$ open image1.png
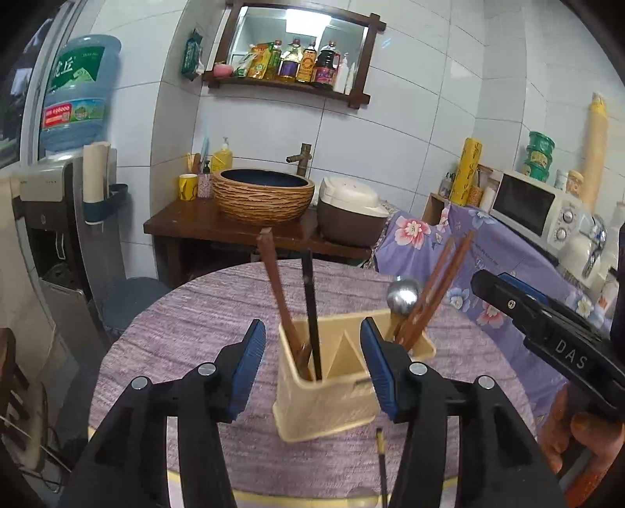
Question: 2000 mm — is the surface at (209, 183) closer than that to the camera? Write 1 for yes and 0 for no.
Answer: 1

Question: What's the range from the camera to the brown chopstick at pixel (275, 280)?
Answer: around 183 mm

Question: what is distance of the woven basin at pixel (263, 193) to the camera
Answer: around 701 mm

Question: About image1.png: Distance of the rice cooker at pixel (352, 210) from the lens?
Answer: around 699 mm

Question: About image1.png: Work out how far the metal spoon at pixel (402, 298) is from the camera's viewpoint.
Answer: around 248 mm

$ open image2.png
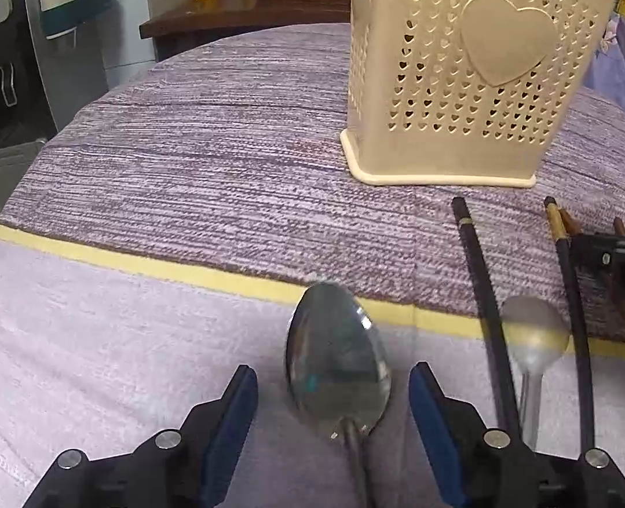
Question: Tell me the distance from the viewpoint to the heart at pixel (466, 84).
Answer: around 155 mm

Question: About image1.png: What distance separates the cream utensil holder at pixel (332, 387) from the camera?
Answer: around 164 mm

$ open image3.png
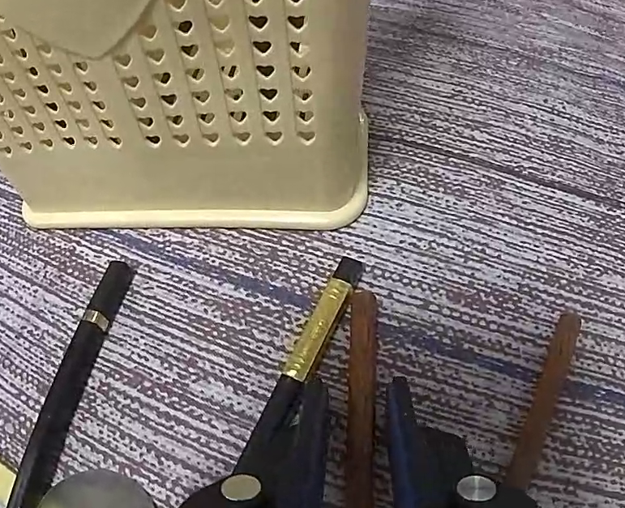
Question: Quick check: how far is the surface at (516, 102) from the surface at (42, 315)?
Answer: around 201 mm

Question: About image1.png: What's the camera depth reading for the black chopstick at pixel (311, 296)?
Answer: around 169 mm

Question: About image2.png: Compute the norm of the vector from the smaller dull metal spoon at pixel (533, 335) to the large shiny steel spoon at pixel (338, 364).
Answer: around 93 mm

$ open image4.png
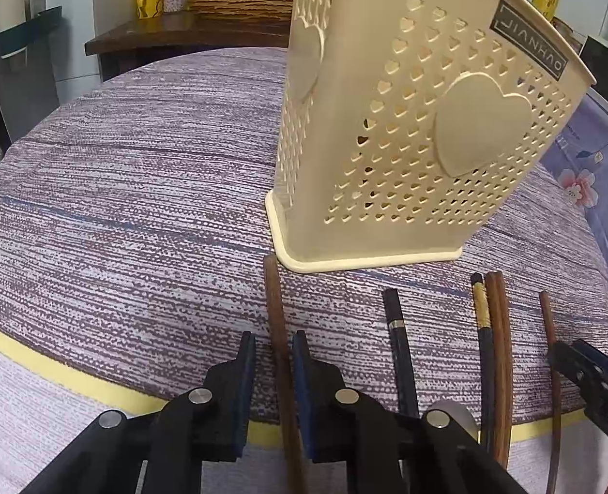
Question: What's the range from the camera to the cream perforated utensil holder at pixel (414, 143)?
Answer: around 99 mm

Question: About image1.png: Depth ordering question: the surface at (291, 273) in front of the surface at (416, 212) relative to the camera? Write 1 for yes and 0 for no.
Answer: 1

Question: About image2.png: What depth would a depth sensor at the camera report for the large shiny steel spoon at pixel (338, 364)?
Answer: around 113 mm

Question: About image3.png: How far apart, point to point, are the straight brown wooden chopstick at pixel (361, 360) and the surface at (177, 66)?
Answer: around 89 mm

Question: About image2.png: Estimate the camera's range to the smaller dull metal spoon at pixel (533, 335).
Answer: around 134 mm

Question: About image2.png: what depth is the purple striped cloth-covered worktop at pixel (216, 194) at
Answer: around 193 mm

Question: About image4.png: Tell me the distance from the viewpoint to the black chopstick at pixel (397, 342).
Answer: around 136 mm

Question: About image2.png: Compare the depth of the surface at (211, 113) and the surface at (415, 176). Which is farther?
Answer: the surface at (211, 113)

